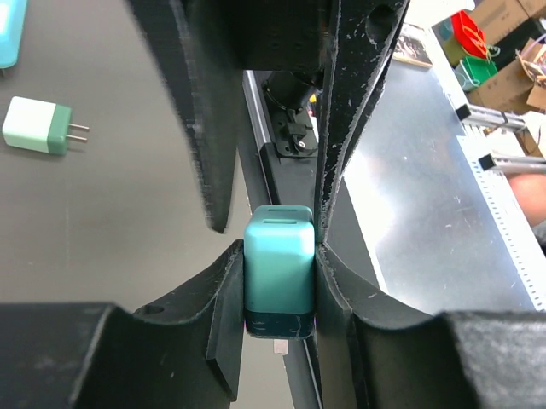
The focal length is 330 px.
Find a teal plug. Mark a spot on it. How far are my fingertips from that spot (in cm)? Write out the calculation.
Where the fingertips would meet: at (279, 248), depth ≈ 14.9 cm
Teal plug: at (37, 125), depth ≈ 28.4 cm
Forward = object depth − fingertip depth = 28.4 − 14.9 = 13.5 cm
Right of the fingertips ≈ -20.8 cm
Down from the fingertips ≈ -8.8 cm
Straight-line distance = √(forward² + right² + down²) = √(13.5² + (-20.8)² + (-8.8)²) = 26.3 cm
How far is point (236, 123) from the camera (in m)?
0.147
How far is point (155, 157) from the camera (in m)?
0.355
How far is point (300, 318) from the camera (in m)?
0.122
